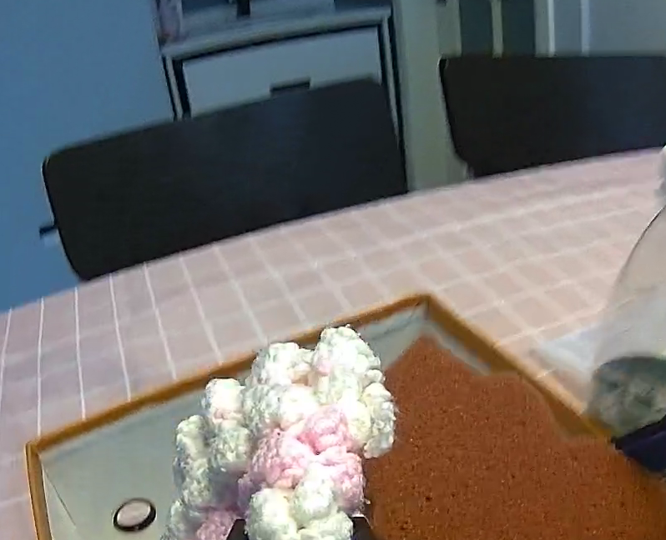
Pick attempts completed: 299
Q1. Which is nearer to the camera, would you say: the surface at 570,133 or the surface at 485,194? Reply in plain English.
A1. Between the surface at 570,133 and the surface at 485,194, the lens is nearest to the surface at 485,194.

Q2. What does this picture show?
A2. A knobbly white and pink crocheted item is in front of a shallow tray holding a reddish-brown sponge-like piece, on a checked tablecloth with dark chairs behind.

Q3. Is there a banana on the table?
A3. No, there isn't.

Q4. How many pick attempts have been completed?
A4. 299 pick attempts have been completed.

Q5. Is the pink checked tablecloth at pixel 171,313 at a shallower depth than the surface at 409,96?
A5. yes

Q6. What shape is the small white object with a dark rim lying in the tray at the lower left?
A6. It is round, like a disc.

